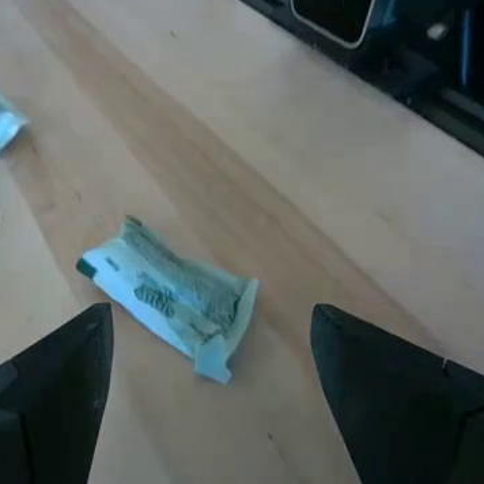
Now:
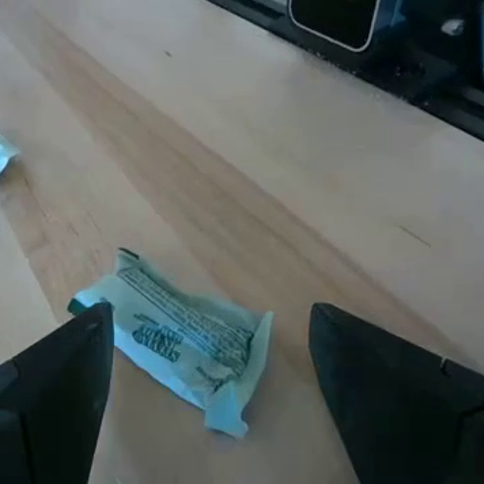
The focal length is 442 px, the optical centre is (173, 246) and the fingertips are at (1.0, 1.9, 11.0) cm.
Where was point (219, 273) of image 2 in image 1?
[213, 244]
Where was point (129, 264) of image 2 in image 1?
[132, 229]
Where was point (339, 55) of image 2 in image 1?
[333, 49]
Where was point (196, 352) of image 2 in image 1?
[189, 310]
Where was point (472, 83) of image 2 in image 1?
[451, 85]
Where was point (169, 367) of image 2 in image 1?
[165, 322]
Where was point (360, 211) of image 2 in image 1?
[344, 198]
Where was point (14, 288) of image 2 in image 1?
[24, 247]
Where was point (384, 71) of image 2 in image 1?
[373, 67]
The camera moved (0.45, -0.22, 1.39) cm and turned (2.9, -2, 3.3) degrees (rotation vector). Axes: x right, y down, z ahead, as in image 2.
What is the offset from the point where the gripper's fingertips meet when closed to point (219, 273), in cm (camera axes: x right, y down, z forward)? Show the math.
Same point in image 1: (213, 244)
Lens distortion: small
Corrected for the turn = (213, 244) rotated by (-2.9, 2, -3.3) degrees = (229, 264)
Parallax in x = 229 − 219 = 10 px
Pixels from centre = 229 − 173 = 56 px
Depth = (focal length × move right − pixels from centre × move ahead) ÷ parallax = (442 × 0.45 − 56 × 1.39) ÷ 10 = (198.9 − 77.84) ÷ 10 = 121.06 ÷ 10 = 12.1 cm
Right of the camera = (x − centre x) × depth ÷ focal length = (219 − 173) × 12.1 ÷ 442 = 1.3 cm
Down from the camera = (y − centre y) × depth ÷ focal length = (273 − 246) × 12.1 ÷ 442 = 0.7 cm
Offset = (right, down, depth) − fingertips = (1.3, 0.7, 12.1) − (1.0, 1.9, 11.0) = (0.3, -1.2, 1.1) cm
Between the fingers? maybe
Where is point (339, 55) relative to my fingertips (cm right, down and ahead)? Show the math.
Same point in image 1: (333, 49)
Lens distortion: small
Corrected for the turn = (333, 49) rotated by (-2.9, 2, -3.3) degrees = (336, 64)
Parallax in y = 64 − 55 = 9 px, too small to triangulate
Estimated depth ≈ 16.8 cm
Right of the camera = (x − centre x) × depth ÷ focal length = (339 − 173) × 16.8 ÷ 442 = 6.3 cm
Down from the camera = (y − centre y) × depth ÷ focal length = (55 − 246) × 16.8 ÷ 442 = -7.3 cm
Offset = (right, down, depth) − fingertips = (6.3, -7.3, 16.8) − (1.0, 1.9, 11.0) = (5.3, -9.2, 5.8) cm
Between the fingers? no
